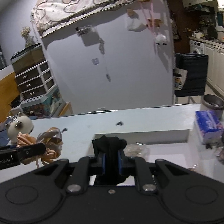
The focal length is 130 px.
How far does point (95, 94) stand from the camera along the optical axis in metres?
1.30

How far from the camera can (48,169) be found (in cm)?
7.2

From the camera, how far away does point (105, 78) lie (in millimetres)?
1185

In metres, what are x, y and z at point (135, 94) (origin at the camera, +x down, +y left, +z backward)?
(-0.174, -0.230, -1.234)

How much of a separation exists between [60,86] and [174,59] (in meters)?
1.20

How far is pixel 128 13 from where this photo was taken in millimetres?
797

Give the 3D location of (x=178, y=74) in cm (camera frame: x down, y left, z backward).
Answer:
(-37.5, -64.1, -109.8)

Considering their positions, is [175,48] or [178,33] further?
[175,48]

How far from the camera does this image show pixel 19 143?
6.52 inches

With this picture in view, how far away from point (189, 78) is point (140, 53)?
1.851ft

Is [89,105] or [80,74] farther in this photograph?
[89,105]

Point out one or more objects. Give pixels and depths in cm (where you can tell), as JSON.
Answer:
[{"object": "white tray", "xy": [144, 136], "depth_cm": 40.0}, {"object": "blue-and-white tissue pack", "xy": [207, 126], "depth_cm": 33.1}, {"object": "clear packet", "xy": [137, 149]}, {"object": "grey bin", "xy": [212, 105]}]

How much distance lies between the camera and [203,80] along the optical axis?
1080 mm

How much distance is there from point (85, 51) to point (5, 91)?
1.03 metres

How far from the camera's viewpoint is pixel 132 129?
0.49 m

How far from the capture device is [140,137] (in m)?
0.41

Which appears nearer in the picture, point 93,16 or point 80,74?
point 93,16

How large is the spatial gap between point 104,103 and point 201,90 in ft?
3.57
